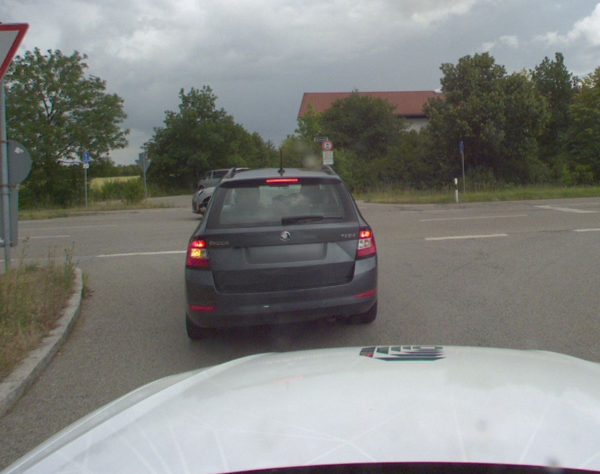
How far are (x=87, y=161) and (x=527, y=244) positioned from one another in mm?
25059

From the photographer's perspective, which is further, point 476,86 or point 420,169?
point 420,169

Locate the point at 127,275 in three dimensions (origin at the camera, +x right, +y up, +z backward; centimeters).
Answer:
(-231, -48, -793)

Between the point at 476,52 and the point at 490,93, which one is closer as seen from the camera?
the point at 490,93

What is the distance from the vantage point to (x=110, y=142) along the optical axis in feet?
100

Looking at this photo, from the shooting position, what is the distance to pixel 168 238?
1227cm

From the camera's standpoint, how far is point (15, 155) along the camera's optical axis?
29.2 metres

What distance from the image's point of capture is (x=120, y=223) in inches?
727

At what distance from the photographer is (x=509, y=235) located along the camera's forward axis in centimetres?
931

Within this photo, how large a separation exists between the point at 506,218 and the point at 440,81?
20.6m

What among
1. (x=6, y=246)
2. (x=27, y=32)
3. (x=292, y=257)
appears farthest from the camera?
(x=6, y=246)

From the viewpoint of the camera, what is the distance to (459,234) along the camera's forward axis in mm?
9966

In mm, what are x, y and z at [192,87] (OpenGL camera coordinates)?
(-8861, 12687, -44694)

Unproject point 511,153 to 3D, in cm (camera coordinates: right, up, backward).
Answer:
(1264, 475, -2824)

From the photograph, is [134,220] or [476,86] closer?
[134,220]

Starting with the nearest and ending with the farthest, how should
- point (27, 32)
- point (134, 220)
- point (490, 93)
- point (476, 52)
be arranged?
point (27, 32) < point (134, 220) < point (490, 93) < point (476, 52)

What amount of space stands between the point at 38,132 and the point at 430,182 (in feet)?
68.8

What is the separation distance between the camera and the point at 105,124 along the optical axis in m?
30.8

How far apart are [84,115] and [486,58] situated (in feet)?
75.1

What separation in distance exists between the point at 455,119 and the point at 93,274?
23785 mm

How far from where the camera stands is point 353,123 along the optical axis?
114 ft

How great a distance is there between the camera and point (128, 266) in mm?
8770

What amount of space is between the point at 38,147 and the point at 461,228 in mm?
23733
